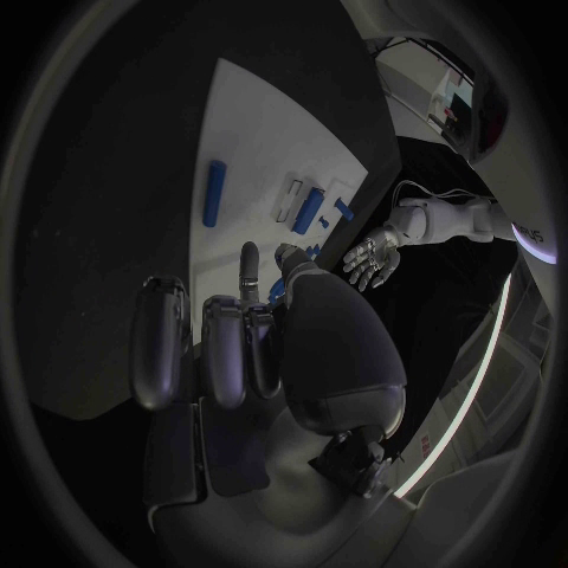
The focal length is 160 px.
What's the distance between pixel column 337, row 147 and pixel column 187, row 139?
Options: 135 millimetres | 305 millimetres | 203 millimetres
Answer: 203 millimetres
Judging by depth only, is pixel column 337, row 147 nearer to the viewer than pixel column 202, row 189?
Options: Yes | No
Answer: No
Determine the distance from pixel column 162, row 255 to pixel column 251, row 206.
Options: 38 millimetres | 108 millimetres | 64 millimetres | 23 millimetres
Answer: 108 millimetres
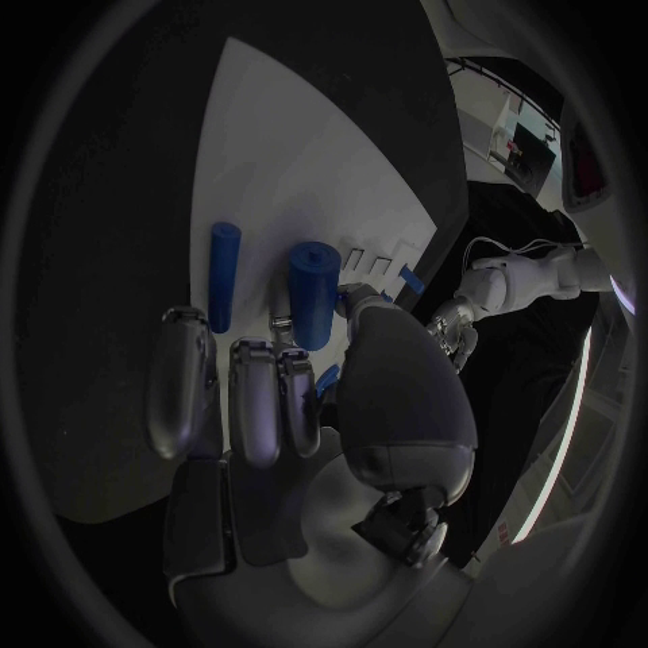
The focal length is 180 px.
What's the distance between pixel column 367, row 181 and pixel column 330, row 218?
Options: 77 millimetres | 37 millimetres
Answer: 37 millimetres
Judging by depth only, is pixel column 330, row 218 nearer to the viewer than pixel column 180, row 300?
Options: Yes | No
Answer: No
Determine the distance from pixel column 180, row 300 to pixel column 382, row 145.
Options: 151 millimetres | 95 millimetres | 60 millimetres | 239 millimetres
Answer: 151 millimetres
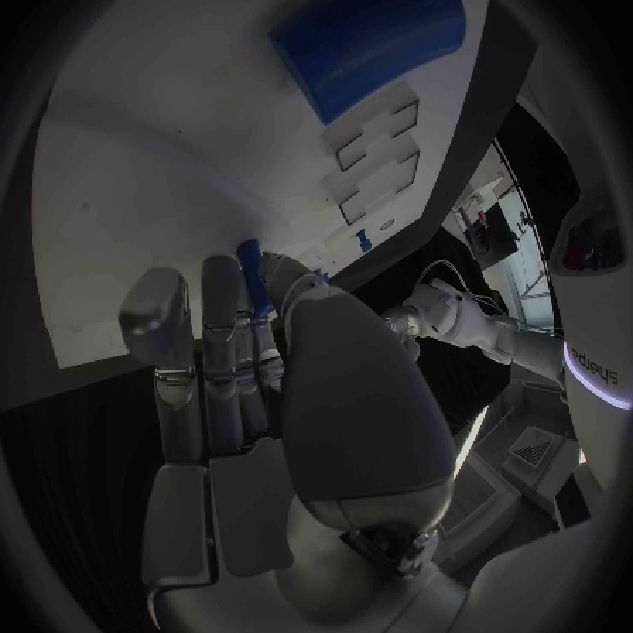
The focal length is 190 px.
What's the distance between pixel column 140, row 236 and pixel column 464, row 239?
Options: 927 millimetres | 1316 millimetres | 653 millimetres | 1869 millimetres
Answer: 1869 millimetres
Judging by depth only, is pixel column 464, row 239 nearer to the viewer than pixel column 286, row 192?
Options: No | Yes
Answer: No
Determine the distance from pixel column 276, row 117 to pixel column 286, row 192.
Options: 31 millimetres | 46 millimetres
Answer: 46 millimetres
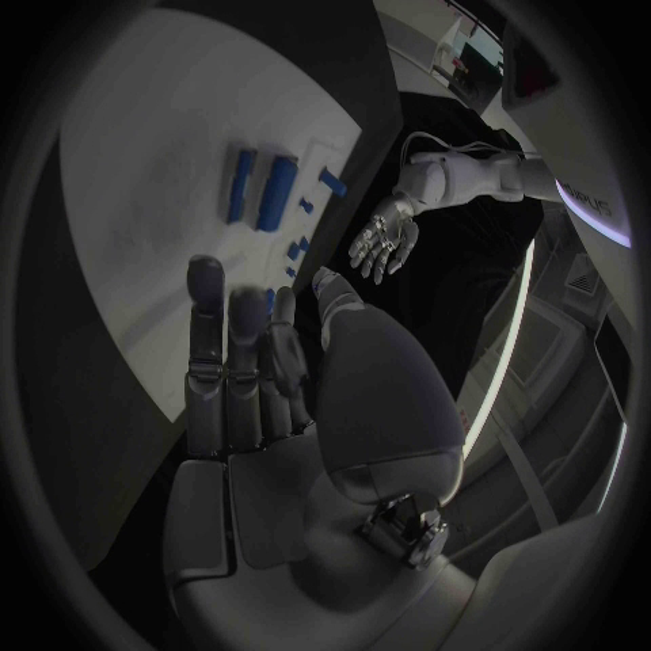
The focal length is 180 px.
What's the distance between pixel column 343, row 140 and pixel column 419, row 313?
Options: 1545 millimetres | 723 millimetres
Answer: 723 millimetres
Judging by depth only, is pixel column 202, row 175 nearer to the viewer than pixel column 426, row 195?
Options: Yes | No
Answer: Yes
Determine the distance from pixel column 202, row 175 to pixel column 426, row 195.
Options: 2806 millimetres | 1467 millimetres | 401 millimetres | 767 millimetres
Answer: 401 millimetres
